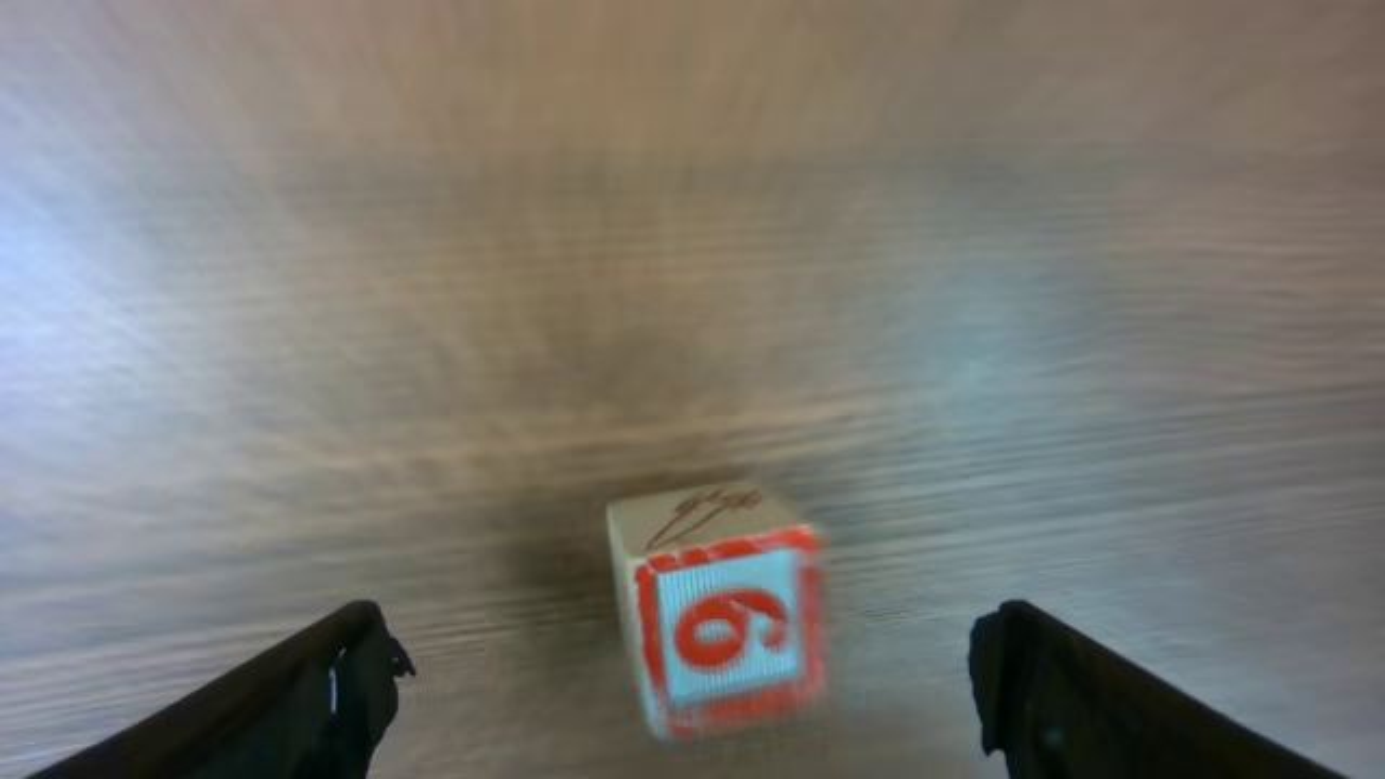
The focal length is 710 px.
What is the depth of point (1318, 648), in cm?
18.2
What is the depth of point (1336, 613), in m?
0.182
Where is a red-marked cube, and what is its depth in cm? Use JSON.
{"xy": [715, 548], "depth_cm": 10.9}
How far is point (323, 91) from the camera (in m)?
0.118
